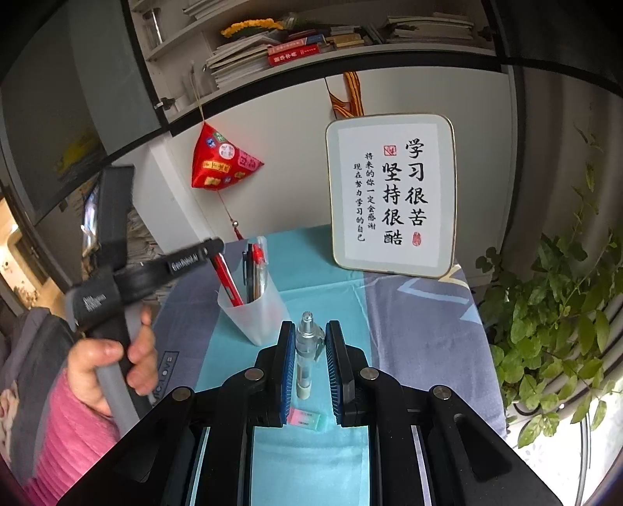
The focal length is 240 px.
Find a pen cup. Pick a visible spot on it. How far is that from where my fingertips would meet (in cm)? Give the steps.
Where the fingertips would meet: at (311, 332), depth: about 12.9 cm
Pen cup: at (258, 318), depth: about 28.3 cm
Ahead = object depth - fingertip depth = 28.3 - 12.9 = 15.4 cm
Right of the fingertips: about -6.3 cm
Down from the fingertips: about 2.8 cm
Total distance = sqrt(ahead^2 + right^2 + down^2) = sqrt(15.4^2 + (-6.3)^2 + 2.8^2) = 16.9 cm
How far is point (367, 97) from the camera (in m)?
0.473
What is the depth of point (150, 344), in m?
0.146
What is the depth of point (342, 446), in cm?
20.0
